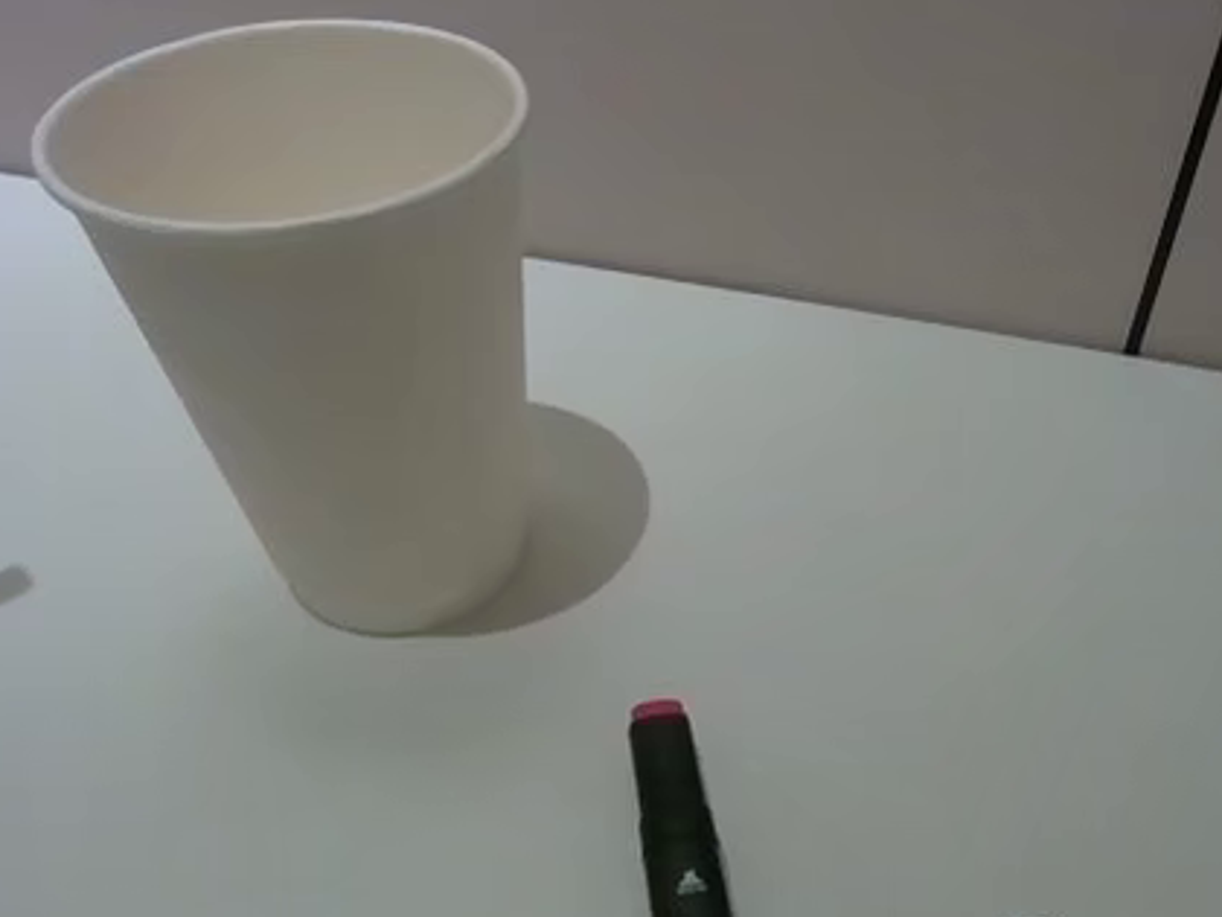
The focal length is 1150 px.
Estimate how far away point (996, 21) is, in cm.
29.2
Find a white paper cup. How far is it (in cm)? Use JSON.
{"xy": [330, 321], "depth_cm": 20.0}
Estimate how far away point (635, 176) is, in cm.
35.5
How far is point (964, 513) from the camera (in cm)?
30.6
